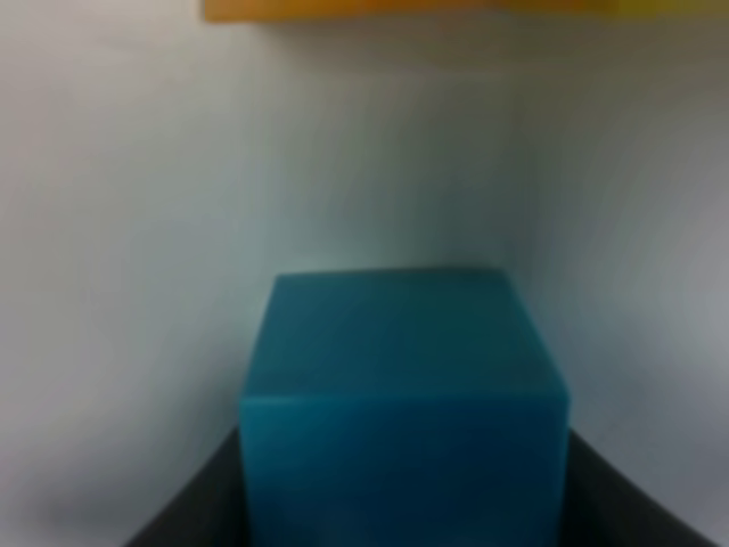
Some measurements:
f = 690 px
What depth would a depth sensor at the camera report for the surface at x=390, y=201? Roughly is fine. 0.11 meters
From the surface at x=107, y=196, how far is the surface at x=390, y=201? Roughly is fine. 0.04 meters
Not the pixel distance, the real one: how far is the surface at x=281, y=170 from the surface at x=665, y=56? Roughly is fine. 0.06 meters
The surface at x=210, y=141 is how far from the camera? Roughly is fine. 0.11 meters
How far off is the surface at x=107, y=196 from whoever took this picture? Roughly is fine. 0.11 meters
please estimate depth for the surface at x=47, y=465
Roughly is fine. 0.13 meters
